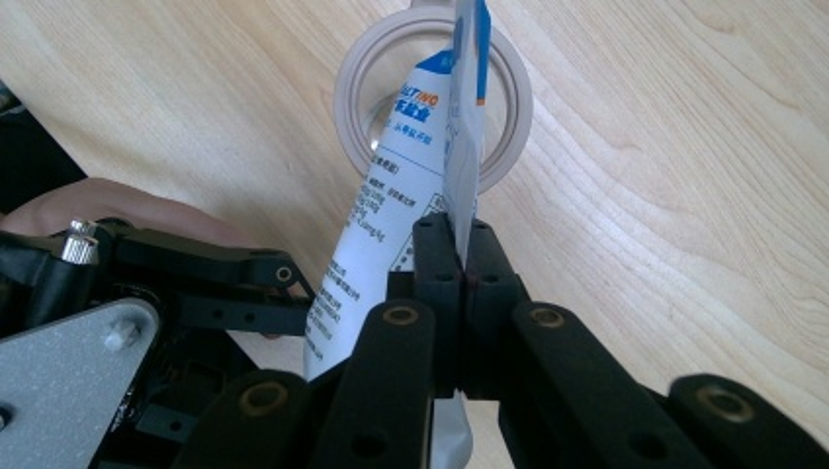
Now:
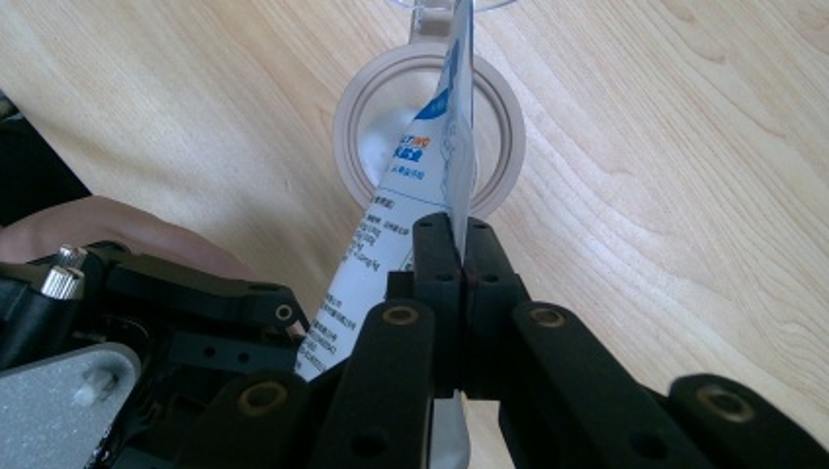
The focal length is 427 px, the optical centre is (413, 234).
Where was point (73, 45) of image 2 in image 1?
[69, 30]
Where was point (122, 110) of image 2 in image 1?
[120, 95]
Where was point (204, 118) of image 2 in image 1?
[203, 101]
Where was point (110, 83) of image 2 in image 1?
[108, 67]
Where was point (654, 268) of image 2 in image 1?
[665, 246]
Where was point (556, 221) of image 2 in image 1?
[564, 199]
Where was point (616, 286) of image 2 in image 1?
[627, 264]
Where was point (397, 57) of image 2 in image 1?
[396, 23]
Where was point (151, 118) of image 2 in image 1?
[150, 102]
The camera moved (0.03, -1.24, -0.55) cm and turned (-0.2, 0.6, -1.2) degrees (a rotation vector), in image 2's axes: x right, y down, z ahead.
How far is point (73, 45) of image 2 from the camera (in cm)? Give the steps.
In image 1: (69, 30)
Lens distortion: small
Without the rotation = (69, 30) rotated by (0.2, -0.6, 1.2) degrees = (65, 19)
Shift in y = 19 - 45 = -26 px
Pixels from centre = 19 - 234 = -215 px
Depth = (focal length * move down - pixels from centre * move ahead) / shift = (427 * (-1.24) - (-215) * (-0.55)) / (-26) = (-529.48 - 118.25) / (-26) = -647.73 / (-26) = 24.9 cm
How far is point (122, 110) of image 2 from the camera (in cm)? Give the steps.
In image 1: (120, 95)
Lens distortion: small
Without the rotation = (120, 95) rotated by (0.2, -0.6, 1.2) degrees = (116, 86)
Shift in y = 86 - 110 = -24 px
Pixels from centre = 86 - 234 = -148 px
Depth = (focal length * move down - pixels from centre * move ahead) / shift = (427 * (-1.24) - (-148) * (-0.55)) / (-24) = (-529.48 - 81.4) / (-24) = -610.88 / (-24) = 25.5 cm
